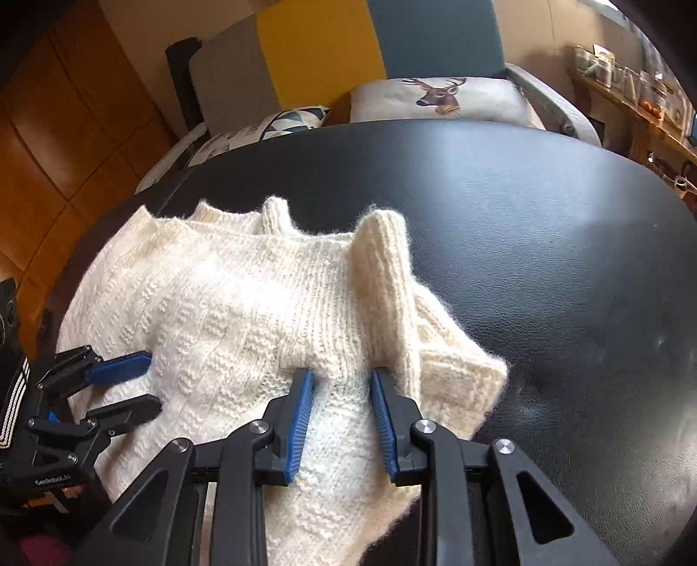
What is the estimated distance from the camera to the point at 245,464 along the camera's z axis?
6.0 centimetres

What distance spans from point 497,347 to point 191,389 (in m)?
0.166

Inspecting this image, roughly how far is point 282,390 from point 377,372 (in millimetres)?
43

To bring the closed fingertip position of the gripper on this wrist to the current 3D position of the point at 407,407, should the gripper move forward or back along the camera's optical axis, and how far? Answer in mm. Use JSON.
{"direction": "back", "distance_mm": 41}

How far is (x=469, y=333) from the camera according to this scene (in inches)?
5.42

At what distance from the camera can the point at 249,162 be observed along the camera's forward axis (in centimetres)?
33.8

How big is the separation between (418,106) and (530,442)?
0.651 metres

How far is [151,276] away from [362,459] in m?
0.210

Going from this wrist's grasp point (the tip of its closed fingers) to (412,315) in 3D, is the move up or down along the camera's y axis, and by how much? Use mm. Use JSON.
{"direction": "up", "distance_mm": 31}

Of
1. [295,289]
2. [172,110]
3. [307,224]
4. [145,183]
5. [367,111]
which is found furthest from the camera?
[172,110]

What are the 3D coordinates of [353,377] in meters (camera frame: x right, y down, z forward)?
(0.004, 0.032, 0.113)

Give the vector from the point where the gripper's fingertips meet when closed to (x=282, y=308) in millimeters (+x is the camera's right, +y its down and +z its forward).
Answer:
(-33, -34, 7)

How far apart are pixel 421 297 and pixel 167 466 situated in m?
0.129

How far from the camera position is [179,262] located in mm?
187

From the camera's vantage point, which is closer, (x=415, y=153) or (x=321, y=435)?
(x=321, y=435)

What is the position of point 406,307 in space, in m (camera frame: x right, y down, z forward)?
(0.027, 0.002, 0.114)

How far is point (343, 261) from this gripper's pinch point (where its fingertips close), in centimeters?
6.2

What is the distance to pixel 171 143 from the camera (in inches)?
45.44

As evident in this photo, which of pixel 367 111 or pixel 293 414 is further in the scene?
pixel 367 111

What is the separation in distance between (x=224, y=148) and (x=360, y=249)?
0.771m

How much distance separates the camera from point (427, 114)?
1.546 feet

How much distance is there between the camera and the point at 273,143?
1.159 feet

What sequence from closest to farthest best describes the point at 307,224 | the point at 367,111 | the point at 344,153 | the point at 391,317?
the point at 391,317
the point at 307,224
the point at 344,153
the point at 367,111

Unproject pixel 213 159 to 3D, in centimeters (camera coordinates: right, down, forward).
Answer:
(-24.5, -27.4, 41.1)

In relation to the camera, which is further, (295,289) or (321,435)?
(295,289)

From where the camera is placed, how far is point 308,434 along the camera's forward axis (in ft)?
0.325

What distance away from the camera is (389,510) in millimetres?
83
